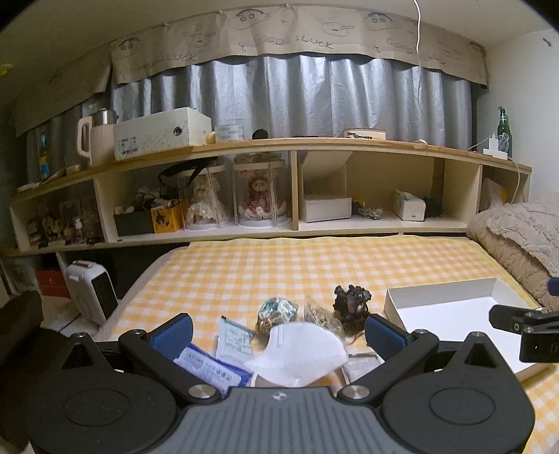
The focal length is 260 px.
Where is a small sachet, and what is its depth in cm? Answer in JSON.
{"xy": [235, 337], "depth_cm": 41.1}
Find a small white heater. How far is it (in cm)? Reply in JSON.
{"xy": [93, 289], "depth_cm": 68.4}
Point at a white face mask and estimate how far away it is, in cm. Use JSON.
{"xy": [300, 352], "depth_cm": 35.8}
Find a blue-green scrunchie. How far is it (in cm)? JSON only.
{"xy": [277, 311], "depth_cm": 43.0}
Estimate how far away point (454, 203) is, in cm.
90.5
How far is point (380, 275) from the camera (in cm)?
61.3
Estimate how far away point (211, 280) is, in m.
0.602
